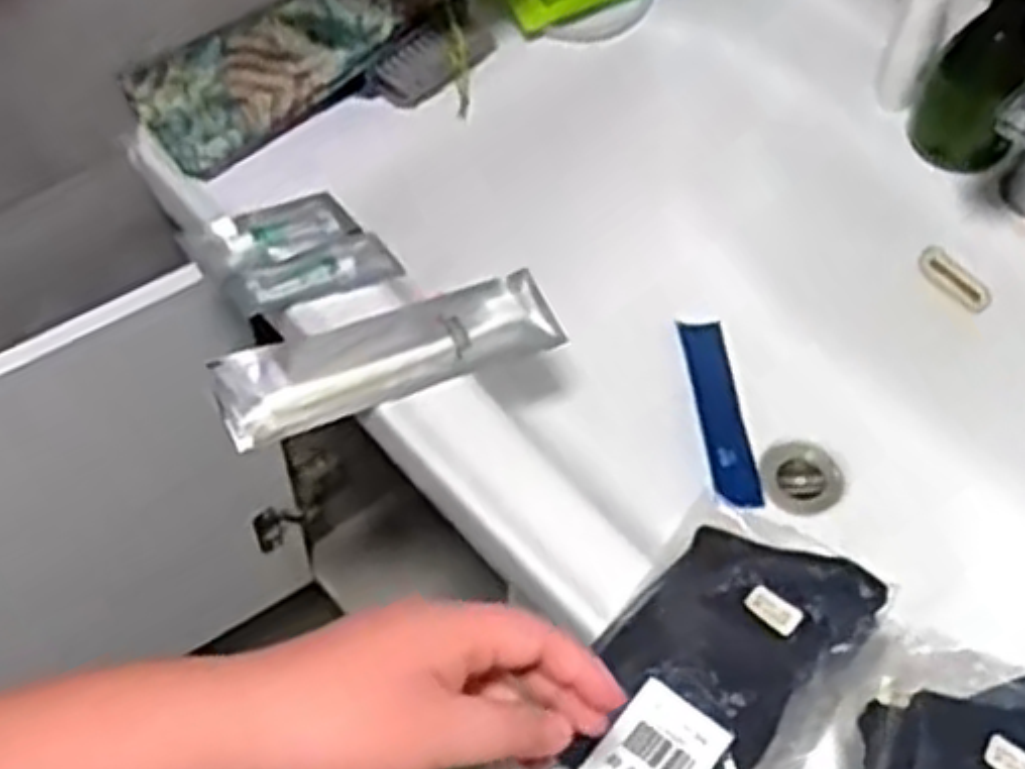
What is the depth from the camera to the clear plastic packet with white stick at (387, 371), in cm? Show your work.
Edge pixels: (218, 409), (547, 301)
True size across the view ≈ 19.6 cm
Size in the image = √((547 − 218)² + (409 − 301)²) = 346 px
Focal length ≈ 1290 px
Depth = focal length × true size / size in the image = 1290 × 19.6 / 346 = 73.1 cm
